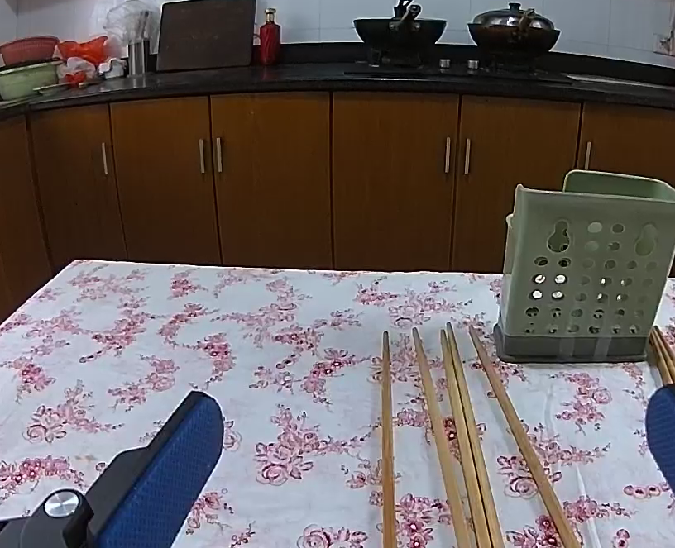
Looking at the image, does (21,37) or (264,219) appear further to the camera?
(21,37)

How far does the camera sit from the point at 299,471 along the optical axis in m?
0.296

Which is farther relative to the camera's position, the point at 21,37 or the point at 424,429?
the point at 21,37

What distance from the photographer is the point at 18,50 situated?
1706mm

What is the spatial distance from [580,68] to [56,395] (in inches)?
82.81

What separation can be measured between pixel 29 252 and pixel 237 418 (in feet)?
5.679

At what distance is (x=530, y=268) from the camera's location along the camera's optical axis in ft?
1.152

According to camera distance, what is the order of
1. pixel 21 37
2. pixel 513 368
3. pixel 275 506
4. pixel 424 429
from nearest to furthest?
1. pixel 275 506
2. pixel 424 429
3. pixel 513 368
4. pixel 21 37

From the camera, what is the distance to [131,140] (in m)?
1.563

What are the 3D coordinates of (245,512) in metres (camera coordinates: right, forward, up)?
(-0.057, 0.267, -0.135)

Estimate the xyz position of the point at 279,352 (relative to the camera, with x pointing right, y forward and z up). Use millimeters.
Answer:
(-49, 415, -64)

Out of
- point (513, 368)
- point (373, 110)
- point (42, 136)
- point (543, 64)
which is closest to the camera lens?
point (513, 368)

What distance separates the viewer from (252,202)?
161.1cm

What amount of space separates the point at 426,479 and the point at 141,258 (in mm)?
1654

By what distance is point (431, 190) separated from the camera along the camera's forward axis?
153.1cm

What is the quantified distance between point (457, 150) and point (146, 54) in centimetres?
139.4

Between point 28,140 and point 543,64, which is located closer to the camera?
point 28,140

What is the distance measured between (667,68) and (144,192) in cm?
215.0

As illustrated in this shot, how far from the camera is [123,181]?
1626 mm

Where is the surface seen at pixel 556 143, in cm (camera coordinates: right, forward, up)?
(65.9, 142.0, 40.1)

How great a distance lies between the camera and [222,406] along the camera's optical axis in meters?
0.354

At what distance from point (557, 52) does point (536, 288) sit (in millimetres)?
1848

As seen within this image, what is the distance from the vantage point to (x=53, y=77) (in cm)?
185.4
